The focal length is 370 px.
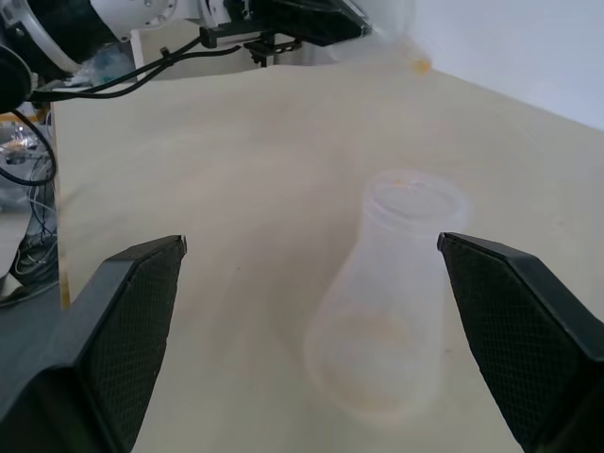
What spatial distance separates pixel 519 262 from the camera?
0.238 ft

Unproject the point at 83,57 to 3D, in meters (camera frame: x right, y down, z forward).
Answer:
(-0.166, -0.131, 0.286)

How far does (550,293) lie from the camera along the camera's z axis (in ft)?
0.215

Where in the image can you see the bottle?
(392, 301)

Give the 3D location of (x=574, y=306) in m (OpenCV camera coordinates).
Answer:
(0.048, 0.014, 0.063)

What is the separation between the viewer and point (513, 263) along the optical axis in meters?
0.072

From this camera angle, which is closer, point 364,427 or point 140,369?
point 140,369

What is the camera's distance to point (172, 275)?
9.4cm

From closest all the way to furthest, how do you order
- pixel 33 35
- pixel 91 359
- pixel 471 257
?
pixel 91 359 → pixel 471 257 → pixel 33 35

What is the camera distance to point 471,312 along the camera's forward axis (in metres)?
0.085

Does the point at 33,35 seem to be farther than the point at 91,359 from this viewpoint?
Yes

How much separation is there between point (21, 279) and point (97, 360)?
1123 mm

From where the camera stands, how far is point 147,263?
0.076 meters

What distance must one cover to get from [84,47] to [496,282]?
322 millimetres

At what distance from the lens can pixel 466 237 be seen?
0.095 m

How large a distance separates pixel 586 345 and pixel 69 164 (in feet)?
1.463

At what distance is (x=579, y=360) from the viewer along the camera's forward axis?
56 millimetres

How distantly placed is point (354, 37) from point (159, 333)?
0.732 feet
